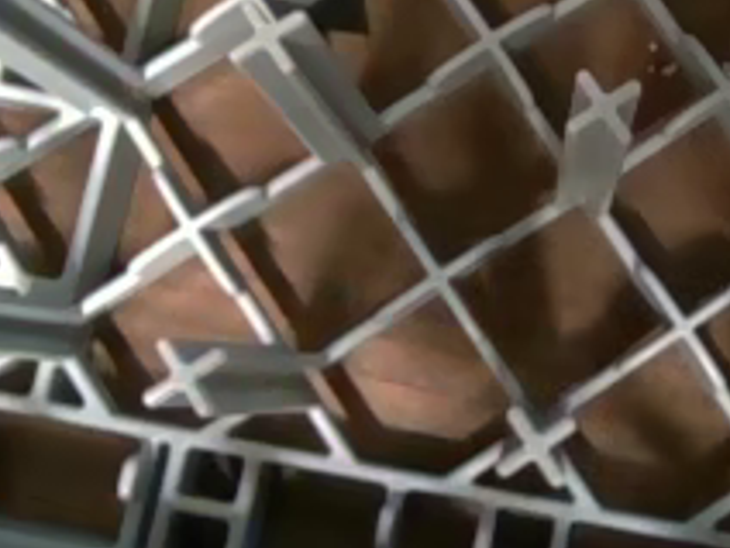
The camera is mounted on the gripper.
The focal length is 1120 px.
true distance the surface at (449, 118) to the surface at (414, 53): 0.7 inches
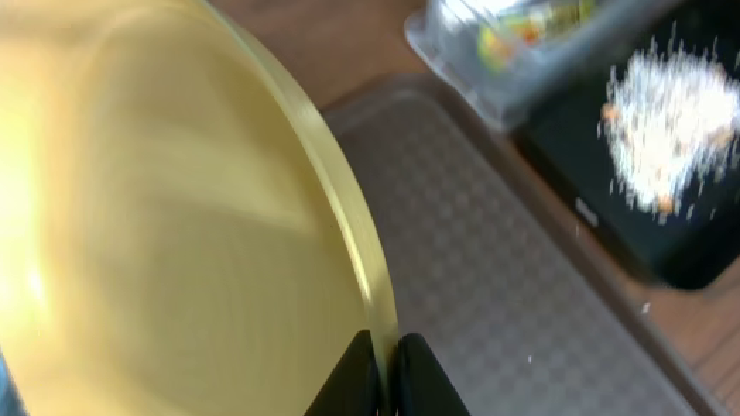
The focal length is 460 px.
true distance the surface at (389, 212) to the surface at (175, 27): 10.0 inches
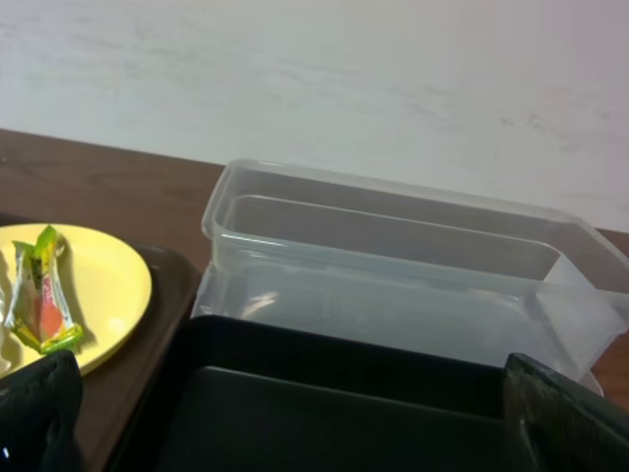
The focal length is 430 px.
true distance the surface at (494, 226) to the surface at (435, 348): 5.8 inches
